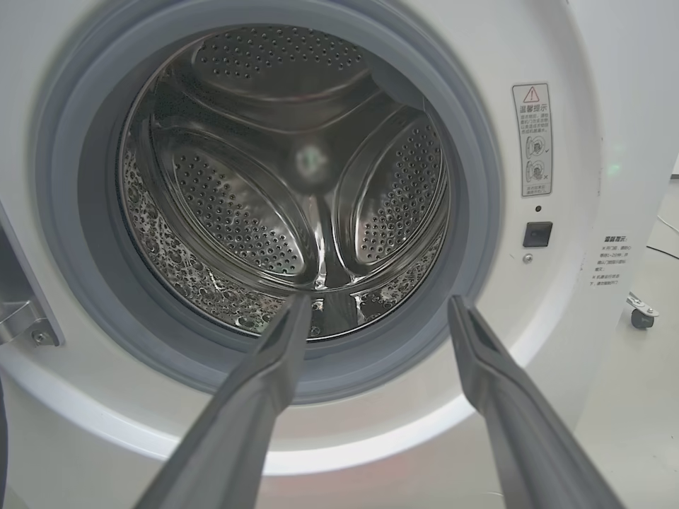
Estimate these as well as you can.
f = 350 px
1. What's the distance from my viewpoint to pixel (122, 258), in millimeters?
Estimated at 289 millimeters.
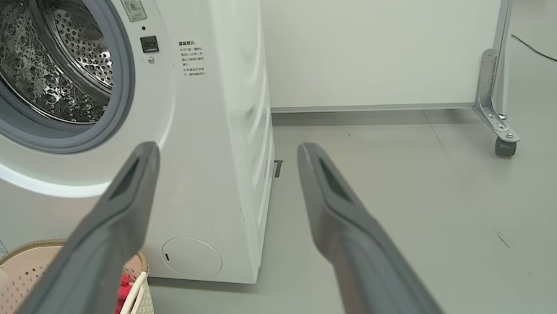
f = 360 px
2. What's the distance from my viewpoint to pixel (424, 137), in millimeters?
Estimated at 1067 millimeters.
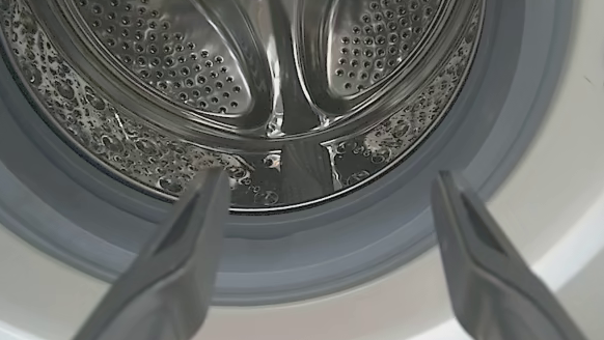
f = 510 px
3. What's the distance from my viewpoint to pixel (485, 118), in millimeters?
Estimated at 246 millimeters.
